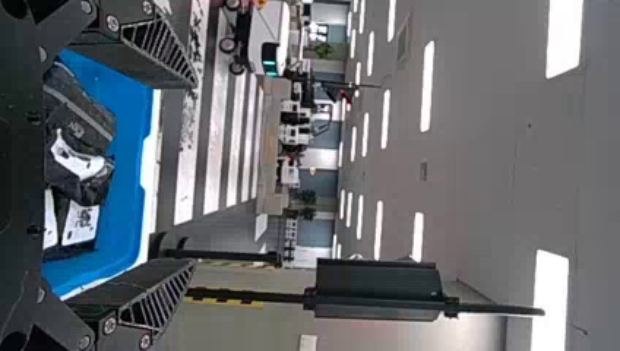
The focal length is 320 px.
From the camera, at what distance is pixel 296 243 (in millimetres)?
13073

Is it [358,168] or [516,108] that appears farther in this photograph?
[358,168]

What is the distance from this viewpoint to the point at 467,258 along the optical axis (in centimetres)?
310.3

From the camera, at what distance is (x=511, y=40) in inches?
105.23

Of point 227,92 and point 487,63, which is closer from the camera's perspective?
point 487,63

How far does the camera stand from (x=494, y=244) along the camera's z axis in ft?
8.739

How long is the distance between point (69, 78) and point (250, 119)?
529.6 centimetres

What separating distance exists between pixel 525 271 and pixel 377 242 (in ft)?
14.451

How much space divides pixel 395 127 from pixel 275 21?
3401 millimetres

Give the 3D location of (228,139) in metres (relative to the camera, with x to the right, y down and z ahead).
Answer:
(-1.062, -0.453, 4.126)

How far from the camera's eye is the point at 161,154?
2.316m

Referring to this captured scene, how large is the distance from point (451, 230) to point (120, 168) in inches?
142.14

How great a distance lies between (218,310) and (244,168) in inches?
125.14

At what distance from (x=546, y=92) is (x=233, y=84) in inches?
132.14

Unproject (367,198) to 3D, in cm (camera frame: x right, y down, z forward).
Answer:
(144.8, 60.2, 800.2)

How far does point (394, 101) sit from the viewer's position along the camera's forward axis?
6.332m

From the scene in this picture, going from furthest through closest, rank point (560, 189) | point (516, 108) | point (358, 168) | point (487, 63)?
point (358, 168)
point (487, 63)
point (516, 108)
point (560, 189)

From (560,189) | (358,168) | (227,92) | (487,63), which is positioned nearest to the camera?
(560,189)

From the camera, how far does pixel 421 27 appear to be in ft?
16.551

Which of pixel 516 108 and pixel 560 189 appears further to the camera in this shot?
pixel 516 108

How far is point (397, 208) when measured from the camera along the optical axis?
562.1cm

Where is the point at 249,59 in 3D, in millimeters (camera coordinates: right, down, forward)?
(-682, -1289, 3529)

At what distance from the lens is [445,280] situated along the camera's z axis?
351.9 centimetres
